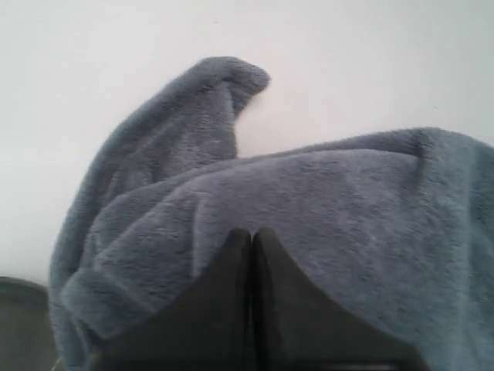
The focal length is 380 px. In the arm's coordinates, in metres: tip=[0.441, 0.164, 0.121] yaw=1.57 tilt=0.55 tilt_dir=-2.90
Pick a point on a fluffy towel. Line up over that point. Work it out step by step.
Fluffy towel: pixel (383, 216)
Spot straight below the gripper: (274, 256)
Error right in the picture: about 0.055 m
Error up in the picture: about 0.024 m
Picture right, in the arm's axes = (cos(yaw), sin(yaw)) = (cos(1.57), sin(1.57)) = (0.001, 1.000)
Picture up, in the arm's axes = (-sin(yaw), cos(yaw)) = (-1.000, 0.001)
Move = error right * picture right + error up * picture up = 0.055 * (0.001, 1.000) + 0.024 * (-1.000, 0.001) = (-0.024, 0.055) m
Goal = tip + move = (0.441, 0.164) + (-0.024, 0.055) = (0.417, 0.219) m
Distance to move = sqrt((-0.024)^2 + 0.055^2) = 0.060 m
Already lined up (within 0.02 m)? 0.060 >= 0.02, so no
